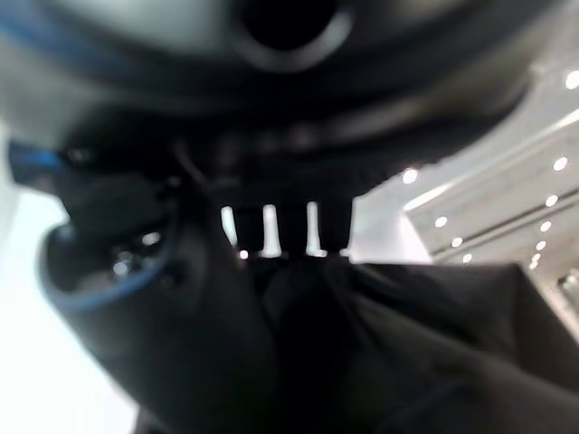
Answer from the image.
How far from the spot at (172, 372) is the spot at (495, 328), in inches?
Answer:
Estimated: 3.7 in.
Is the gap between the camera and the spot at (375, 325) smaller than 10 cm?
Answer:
Yes
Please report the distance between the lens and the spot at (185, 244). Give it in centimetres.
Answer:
6.2 cm.
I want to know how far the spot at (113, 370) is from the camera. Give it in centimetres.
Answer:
6.5 cm or so.
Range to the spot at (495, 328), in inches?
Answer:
The camera is 3.4 in from the spot at (495, 328).
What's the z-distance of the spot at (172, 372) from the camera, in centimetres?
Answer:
6.5 cm or so.
